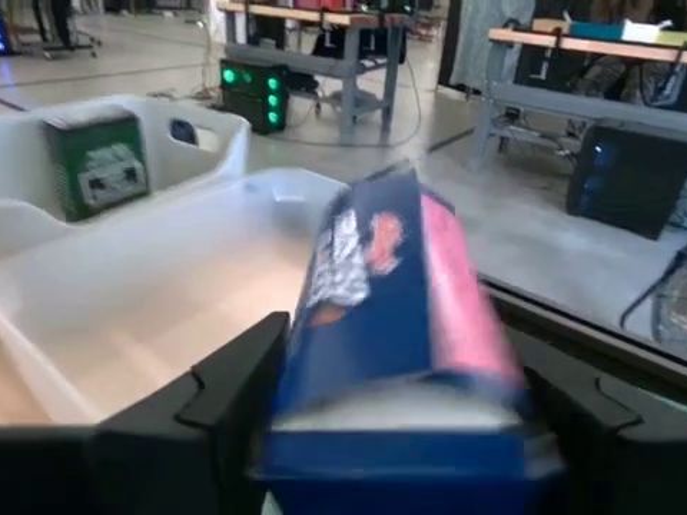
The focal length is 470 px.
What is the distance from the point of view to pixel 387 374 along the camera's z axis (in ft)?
0.229

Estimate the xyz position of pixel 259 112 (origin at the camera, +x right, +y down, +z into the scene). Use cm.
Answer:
(-60.9, -105.9, 337.1)

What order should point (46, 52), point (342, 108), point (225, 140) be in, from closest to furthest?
point (225, 140)
point (342, 108)
point (46, 52)

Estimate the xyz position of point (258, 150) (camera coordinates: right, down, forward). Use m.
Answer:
(-0.571, -0.716, 3.111)

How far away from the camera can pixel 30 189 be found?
333mm

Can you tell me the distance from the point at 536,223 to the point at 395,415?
2.558 metres

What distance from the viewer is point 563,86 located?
264.8 cm

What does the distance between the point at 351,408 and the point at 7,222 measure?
20.9 centimetres

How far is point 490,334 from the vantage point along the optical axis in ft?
0.256

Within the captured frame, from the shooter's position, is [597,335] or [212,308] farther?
[212,308]

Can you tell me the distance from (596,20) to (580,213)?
104.8cm

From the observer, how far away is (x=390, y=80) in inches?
140.15

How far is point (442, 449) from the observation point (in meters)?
0.064

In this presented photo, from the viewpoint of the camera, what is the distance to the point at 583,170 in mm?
2445

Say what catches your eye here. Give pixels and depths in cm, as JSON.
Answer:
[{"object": "blue carton", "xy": [391, 321], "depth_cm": 7.7}]

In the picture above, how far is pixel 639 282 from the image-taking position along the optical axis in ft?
6.474

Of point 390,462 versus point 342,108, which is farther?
point 342,108

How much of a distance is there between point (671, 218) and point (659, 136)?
509 mm
